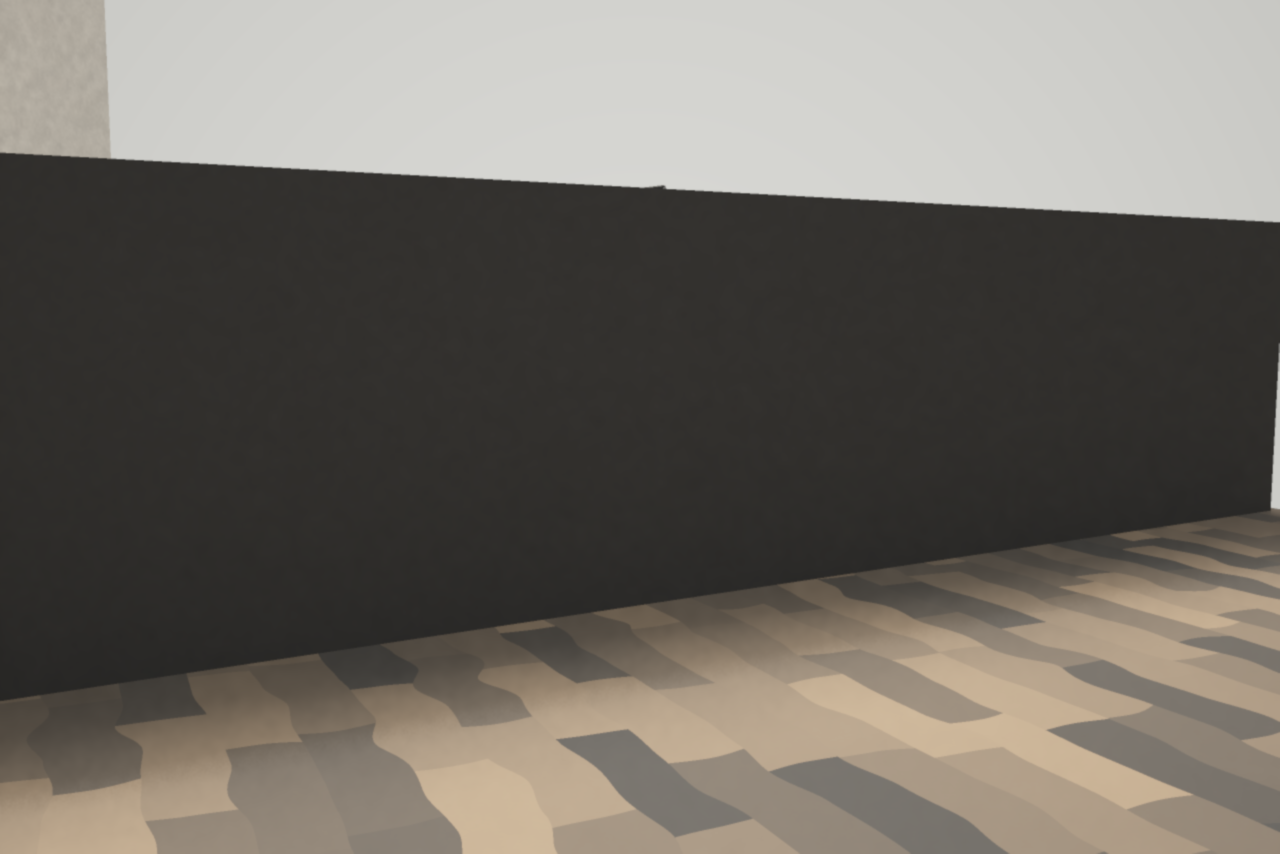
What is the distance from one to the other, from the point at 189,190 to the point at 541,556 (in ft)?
0.432

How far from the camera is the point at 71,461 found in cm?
28.3

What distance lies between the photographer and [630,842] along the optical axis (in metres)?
0.208

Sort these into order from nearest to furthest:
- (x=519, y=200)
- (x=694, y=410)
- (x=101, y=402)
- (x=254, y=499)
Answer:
1. (x=101, y=402)
2. (x=254, y=499)
3. (x=519, y=200)
4. (x=694, y=410)

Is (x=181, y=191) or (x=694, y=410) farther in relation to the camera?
(x=694, y=410)

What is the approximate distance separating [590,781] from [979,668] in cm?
11.6

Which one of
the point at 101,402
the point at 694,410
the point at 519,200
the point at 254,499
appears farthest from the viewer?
the point at 694,410

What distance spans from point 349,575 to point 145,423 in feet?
0.206

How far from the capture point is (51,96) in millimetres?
5315

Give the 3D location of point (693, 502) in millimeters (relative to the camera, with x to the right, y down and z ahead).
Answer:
(16, 22, 374)

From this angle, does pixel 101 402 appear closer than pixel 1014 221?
Yes

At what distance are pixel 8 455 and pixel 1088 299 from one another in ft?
1.168

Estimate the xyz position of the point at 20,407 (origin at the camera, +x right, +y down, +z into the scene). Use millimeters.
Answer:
(-136, -4, 276)

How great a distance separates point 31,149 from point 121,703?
5621 mm

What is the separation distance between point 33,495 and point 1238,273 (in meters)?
0.443

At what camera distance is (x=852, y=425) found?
1.324 ft

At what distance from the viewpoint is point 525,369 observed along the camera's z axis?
0.340 metres

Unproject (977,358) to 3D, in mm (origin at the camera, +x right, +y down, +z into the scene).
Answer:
(115, -23, 431)

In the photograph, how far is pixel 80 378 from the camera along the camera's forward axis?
0.926ft

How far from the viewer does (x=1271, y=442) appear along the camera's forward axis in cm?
52.6

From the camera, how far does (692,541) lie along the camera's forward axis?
14.75 inches

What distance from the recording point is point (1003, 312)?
435mm
